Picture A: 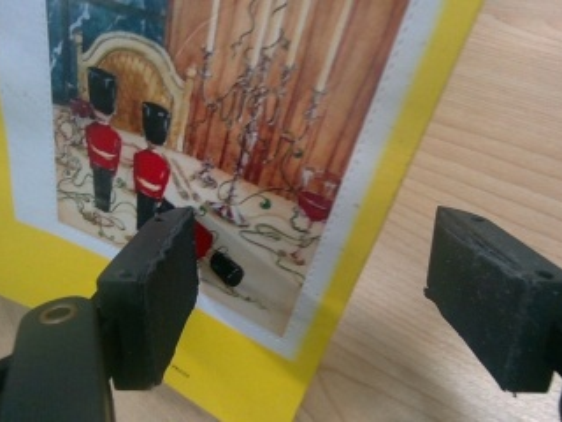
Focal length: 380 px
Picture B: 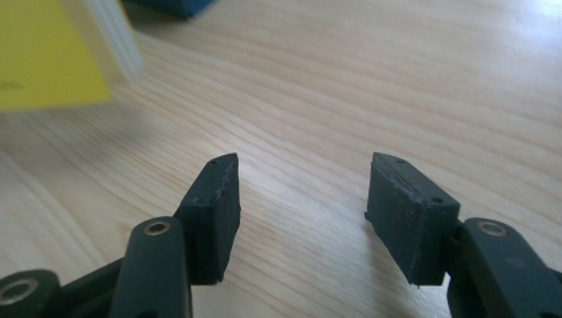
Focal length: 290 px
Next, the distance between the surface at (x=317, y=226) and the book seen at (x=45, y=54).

5.2 in

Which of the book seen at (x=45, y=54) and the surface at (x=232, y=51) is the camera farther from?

the surface at (x=232, y=51)

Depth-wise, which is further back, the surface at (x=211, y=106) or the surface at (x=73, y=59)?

the surface at (x=211, y=106)

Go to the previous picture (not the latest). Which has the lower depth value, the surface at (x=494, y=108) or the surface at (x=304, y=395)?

the surface at (x=304, y=395)

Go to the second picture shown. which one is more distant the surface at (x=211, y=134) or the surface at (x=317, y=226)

the surface at (x=211, y=134)

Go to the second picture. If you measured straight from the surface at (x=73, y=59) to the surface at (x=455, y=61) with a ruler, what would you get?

7.2 in

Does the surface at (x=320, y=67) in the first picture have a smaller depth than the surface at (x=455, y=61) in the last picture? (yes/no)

yes

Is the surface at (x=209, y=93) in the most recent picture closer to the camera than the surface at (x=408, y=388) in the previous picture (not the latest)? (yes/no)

no

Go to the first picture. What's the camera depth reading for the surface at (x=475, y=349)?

3.2 in

